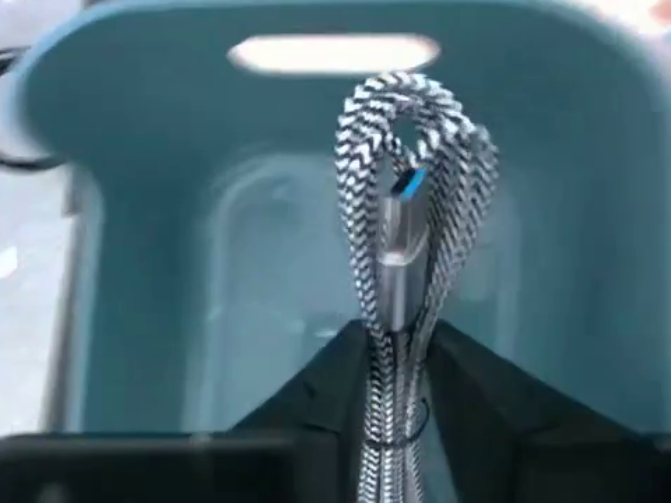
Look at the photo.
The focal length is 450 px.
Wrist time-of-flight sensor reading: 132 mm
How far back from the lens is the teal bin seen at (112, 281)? 137 mm.
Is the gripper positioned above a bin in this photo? Yes, the gripper is positioned above a bin.
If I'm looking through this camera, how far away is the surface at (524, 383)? I'd estimate 71 mm.
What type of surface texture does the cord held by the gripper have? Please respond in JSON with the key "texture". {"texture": "braided"}
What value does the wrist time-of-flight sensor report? 132 mm
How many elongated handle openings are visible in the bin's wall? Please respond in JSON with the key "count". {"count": 1}
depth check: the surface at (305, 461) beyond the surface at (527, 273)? no
